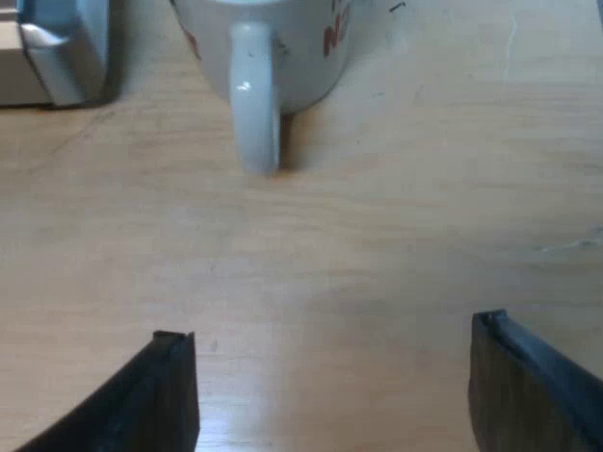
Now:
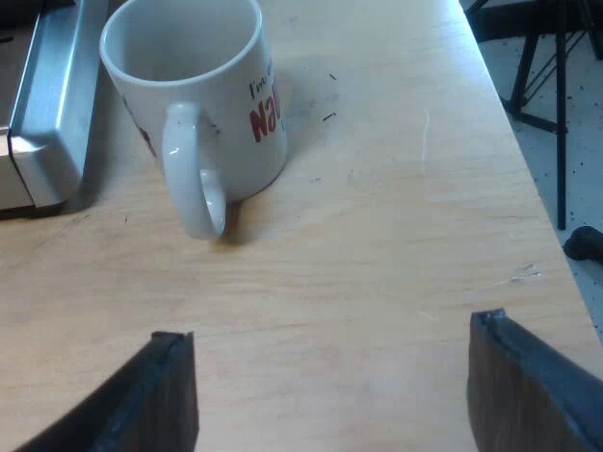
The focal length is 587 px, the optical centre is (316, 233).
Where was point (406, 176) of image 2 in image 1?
[482, 101]
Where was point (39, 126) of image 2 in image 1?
[58, 10]
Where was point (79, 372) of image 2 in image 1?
[123, 303]
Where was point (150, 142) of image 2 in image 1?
[197, 48]
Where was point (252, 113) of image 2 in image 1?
[328, 28]
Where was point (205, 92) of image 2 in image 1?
[282, 14]
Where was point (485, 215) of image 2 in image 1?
[566, 161]
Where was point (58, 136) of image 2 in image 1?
[82, 24]
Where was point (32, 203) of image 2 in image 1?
[49, 100]
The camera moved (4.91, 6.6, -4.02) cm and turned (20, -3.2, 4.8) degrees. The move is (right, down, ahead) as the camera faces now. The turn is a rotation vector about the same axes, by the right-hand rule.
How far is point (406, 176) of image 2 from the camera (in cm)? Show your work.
Same point in image 1: (482, 101)
Lens distortion: small
With the camera's turn undone = (482, 101) rotated by (-20, 3.2, -4.8) degrees = (511, 293)
Disparity in y = 293 - 176 = 117 px
Pixels from centre = 293 - 233 = 60 px
Depth = (focal length · move down - pixels from centre · move ahead) / disparity = (587 · 6.6 - 60 · (-4.02)) / 117 = (3874.2 - (-241.2)) / 117 = 4115.4 / 117 = 35.2 cm
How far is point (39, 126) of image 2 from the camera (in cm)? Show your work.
Same point in image 1: (58, 10)
Lens distortion: small
With the camera's turn undone = (58, 10) rotated by (-20, 3.2, -4.8) degrees = (102, 246)
Disparity in y = 246 - 126 = 120 px
Pixels from centre = 246 - 233 = 13 px
Depth = (focal length · move down - pixels from centre · move ahead) / disparity = (587 · 6.6 - 13 · (-4.02)) / 120 = (3874.2 - (-52.26)) / 120 = 3926.46 / 120 = 32.7 cm
